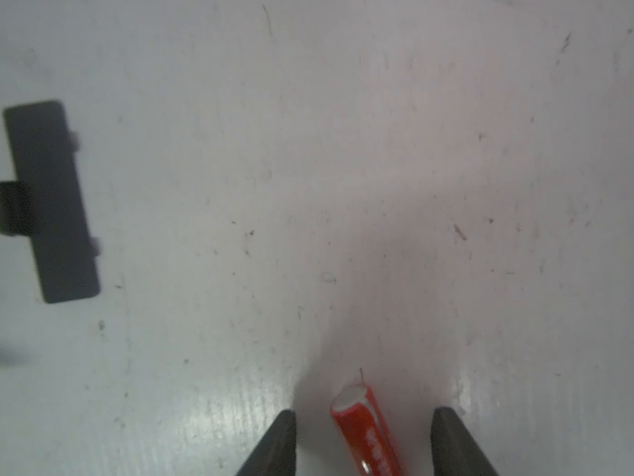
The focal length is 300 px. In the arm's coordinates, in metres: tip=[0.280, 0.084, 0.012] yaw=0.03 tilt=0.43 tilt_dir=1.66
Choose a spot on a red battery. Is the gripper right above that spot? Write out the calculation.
Red battery: at (371, 441)
Spot straight below the gripper: (346, 423)
Error right in the picture ≈ 0.007 m
Error up in the picture ≈ 0.000 m
Picture right, in the arm's axes = (cos(yaw), sin(yaw)) = (cos(0.03), sin(0.03)) = (1.000, 0.030)
Picture up, in the arm's axes = (-sin(yaw), cos(yaw)) = (-0.030, 1.000)
Move = error right × picture right + error up × picture up = 0.007 × (1.000, 0.030) + 0.000 × (-0.030, 1.000) = (0.007, 0.000) m
Target = tip + move = (0.280, 0.084) + (0.007, 0.000) = (0.287, 0.084) m
Distance to move = √(0.007² + 0.000²) = 0.007 m
Lined up (within 0.02 m)? 0.007 < 0.02, so yes
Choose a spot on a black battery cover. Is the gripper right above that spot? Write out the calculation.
Black battery cover: at (47, 202)
Spot straight below the gripper: (346, 423)
Error right in the picture ≈ -0.092 m
Error up in the picture ≈ 0.064 m
Picture right, in the arm's axes = (cos(yaw), sin(yaw)) = (cos(0.03), sin(0.03)) = (1.000, 0.030)
Picture up, in the arm's axes = (-sin(yaw), cos(yaw)) = (-0.030, 1.000)
Move = error right × picture right + error up × picture up = -0.092 × (1.000, 0.030) + 0.064 × (-0.030, 1.000) = (-0.094, 0.061) m
Target = tip + move = (0.280, 0.084) + (-0.094, 0.061) = (0.186, 0.145) m
Distance to move = √((-0.094)² + 0.061²) = 0.112 m
Lined up (within 0.02 m)? 0.112 ≥ 0.02, so no
